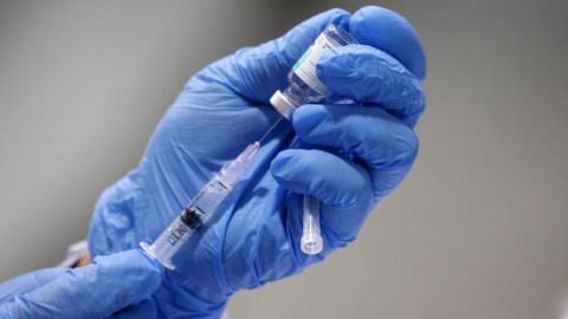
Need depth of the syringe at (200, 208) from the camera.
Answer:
32.6 cm
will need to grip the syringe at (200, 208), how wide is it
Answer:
1.0 cm
